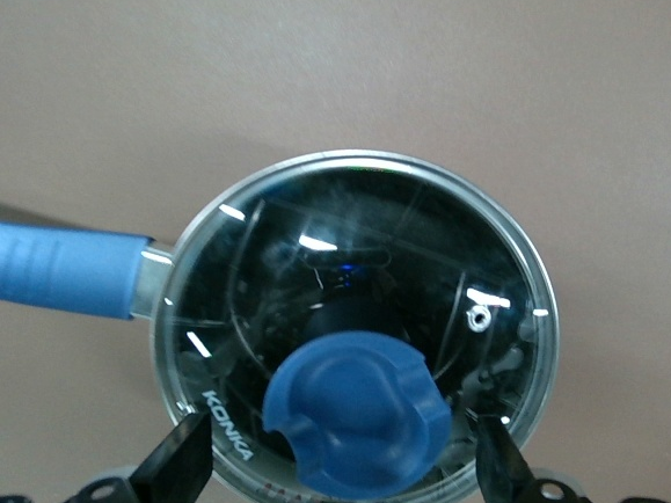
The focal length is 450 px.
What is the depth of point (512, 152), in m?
0.26
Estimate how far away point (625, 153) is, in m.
0.26
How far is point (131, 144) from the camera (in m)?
0.25
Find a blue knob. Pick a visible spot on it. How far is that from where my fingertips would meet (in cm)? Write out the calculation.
Where the fingertips would meet: at (346, 424), depth ≈ 16.4 cm
Blue knob: at (356, 412), depth ≈ 14.7 cm
Forward = object depth - fingertip depth = 14.7 - 16.4 = -1.7 cm
Right of the fingertips ≈ 0.4 cm
Down from the fingertips ≈ -1.1 cm
Straight-line distance = sqrt(forward^2 + right^2 + down^2) = sqrt((-1.7)^2 + 0.4^2 + (-1.1)^2) = 2.1 cm
